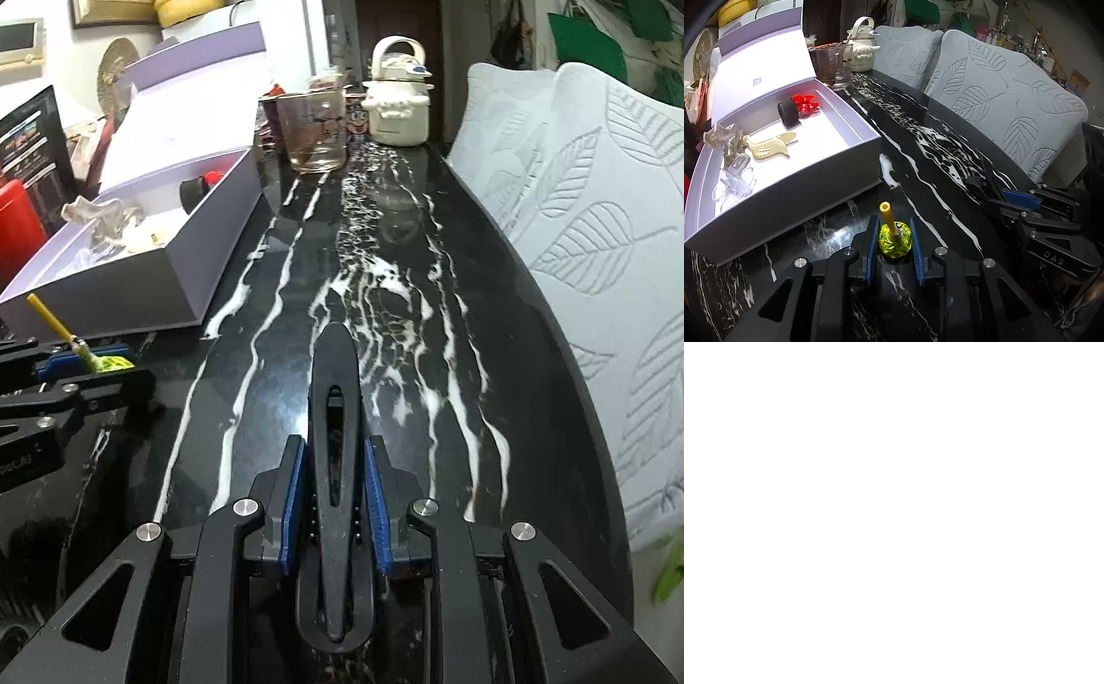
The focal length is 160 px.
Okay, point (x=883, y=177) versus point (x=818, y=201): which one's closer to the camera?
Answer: Point (x=818, y=201).
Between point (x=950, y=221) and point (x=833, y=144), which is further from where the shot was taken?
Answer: Point (x=833, y=144).
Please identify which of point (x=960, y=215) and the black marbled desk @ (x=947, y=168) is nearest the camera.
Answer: Point (x=960, y=215).
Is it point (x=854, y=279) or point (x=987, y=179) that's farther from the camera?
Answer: Point (x=987, y=179).
